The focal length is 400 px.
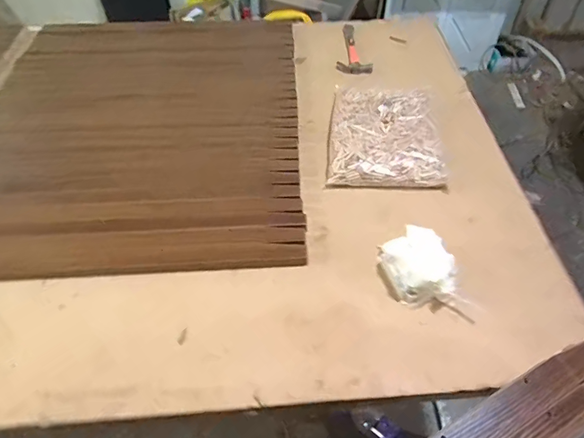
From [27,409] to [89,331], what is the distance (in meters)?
0.135

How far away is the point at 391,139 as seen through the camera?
3.106 ft

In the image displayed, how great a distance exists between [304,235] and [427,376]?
33.9cm

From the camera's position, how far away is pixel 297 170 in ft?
3.031

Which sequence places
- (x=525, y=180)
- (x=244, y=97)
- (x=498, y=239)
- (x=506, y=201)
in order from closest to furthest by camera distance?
(x=498, y=239) → (x=506, y=201) → (x=244, y=97) → (x=525, y=180)

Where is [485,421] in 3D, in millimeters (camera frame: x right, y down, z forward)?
(220, 230, 441)

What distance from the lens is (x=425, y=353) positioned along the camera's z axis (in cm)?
65.5

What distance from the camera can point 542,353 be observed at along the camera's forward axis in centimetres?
64.9

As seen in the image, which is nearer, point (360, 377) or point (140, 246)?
point (360, 377)

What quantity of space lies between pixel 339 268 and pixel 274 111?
1.661 ft

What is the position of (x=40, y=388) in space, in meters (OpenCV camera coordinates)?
(-0.388, 0.263, 0.658)

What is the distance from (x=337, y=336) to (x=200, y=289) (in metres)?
0.264

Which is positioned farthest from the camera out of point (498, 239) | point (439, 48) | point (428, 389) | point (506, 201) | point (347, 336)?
point (439, 48)

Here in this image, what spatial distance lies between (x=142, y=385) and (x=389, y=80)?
1252 mm

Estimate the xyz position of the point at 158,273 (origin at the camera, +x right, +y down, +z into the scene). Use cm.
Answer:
(-24.9, 10.2, 78.0)

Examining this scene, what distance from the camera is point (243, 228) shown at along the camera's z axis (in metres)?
0.822

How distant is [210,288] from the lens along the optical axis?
75.4 cm

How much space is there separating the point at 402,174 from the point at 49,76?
994 millimetres

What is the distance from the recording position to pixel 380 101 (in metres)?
1.019

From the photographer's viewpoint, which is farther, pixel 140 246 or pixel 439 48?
pixel 439 48

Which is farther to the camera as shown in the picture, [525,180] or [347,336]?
[525,180]

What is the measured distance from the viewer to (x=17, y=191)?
0.919 metres

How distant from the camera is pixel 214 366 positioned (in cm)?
66.1
